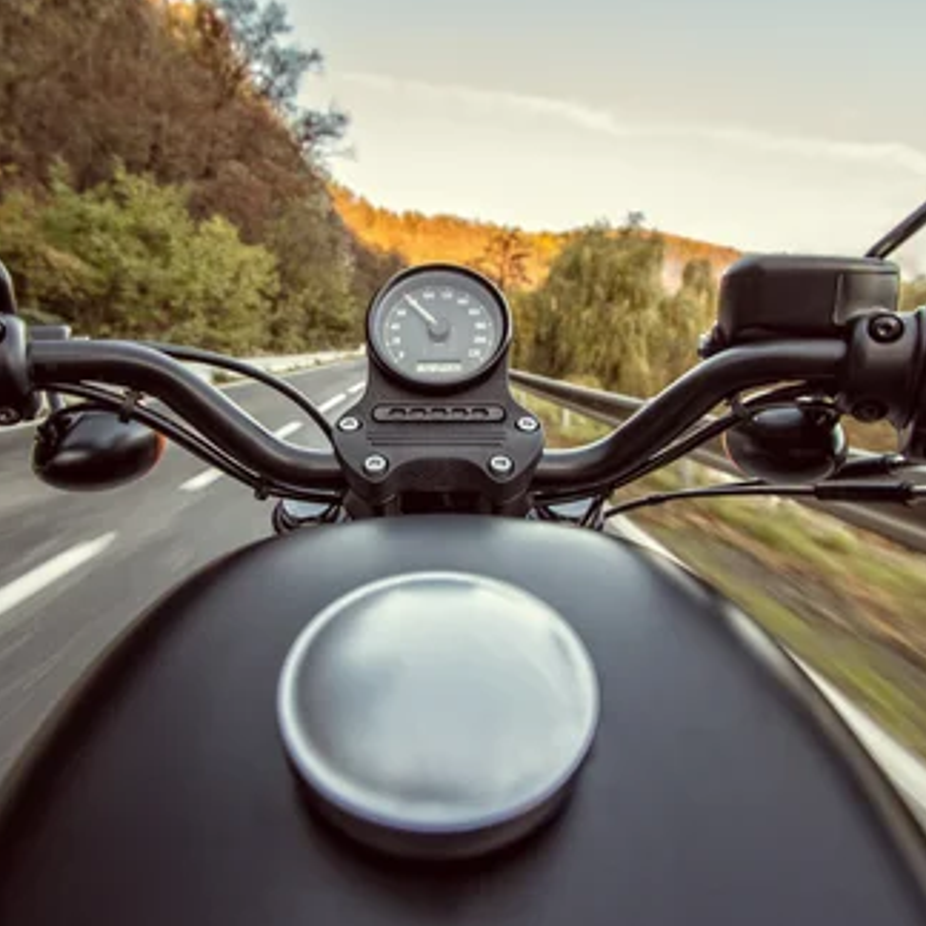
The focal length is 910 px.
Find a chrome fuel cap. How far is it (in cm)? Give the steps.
Location: (438, 713)
Opposite edges: (281, 718), (598, 707)
Apparent size = sqrt((598 - 281)^2 + (718 - 707)^2) = 317 px
True size: about 9.3 cm
Depth = focal length * true size / apparent size = 910 * 9.3 / 317 = 26.7 cm
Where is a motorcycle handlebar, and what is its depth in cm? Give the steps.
Location: (327, 467)
Opposite edges: (30, 375), (835, 375)
Apparent size = 835 - 30 = 805 px
True size: about 45.1 cm
Depth = focal length * true size / apparent size = 910 * 45.1 / 805 = 51.0 cm
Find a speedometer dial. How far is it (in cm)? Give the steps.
Location: (438, 327)
Opposite edges: (370, 327), (510, 324)
Apparent size = sqrt((510 - 370)^2 + (327 - 324)^2) = 140 px
True size: about 9.3 cm
Depth = focal length * true size / apparent size = 910 * 9.3 / 140 = 60.5 cm
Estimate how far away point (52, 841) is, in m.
0.26
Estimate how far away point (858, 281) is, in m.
0.46
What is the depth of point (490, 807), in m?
0.25
